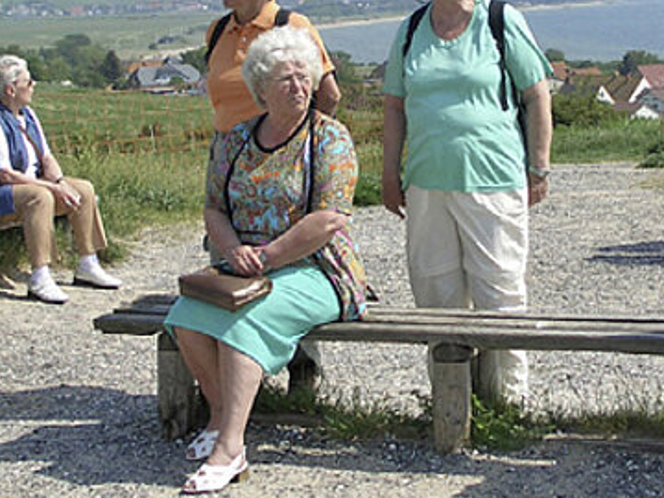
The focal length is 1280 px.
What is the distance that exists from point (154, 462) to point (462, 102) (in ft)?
6.31

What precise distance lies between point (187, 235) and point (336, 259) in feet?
19.0

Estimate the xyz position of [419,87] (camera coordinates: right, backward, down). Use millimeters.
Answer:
(356, -5162, -655)

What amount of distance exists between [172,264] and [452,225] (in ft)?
15.5

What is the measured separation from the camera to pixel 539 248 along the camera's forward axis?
33.8ft

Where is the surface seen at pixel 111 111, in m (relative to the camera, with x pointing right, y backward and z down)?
(-3.75, -21.75, -2.34)

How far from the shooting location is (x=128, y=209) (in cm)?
1134

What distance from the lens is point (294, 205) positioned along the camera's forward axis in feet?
16.9

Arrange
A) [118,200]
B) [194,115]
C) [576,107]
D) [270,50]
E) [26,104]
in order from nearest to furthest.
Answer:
[270,50], [26,104], [118,200], [194,115], [576,107]

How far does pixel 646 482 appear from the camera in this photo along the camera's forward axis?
4720mm

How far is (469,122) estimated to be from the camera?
509 cm

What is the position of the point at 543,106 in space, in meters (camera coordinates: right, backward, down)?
(0.86, -5.18, -0.58)

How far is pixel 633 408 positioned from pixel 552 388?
88 cm

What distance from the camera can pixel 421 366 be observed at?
6.80m

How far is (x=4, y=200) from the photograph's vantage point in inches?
330

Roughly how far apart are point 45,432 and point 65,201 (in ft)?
10.1

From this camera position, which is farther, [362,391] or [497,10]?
[362,391]

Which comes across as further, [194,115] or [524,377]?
[194,115]

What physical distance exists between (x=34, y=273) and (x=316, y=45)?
12.1 feet

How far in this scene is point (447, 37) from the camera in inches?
204

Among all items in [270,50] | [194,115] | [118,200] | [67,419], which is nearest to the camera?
[270,50]

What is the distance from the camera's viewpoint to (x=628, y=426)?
5.17m

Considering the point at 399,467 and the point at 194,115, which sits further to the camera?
the point at 194,115
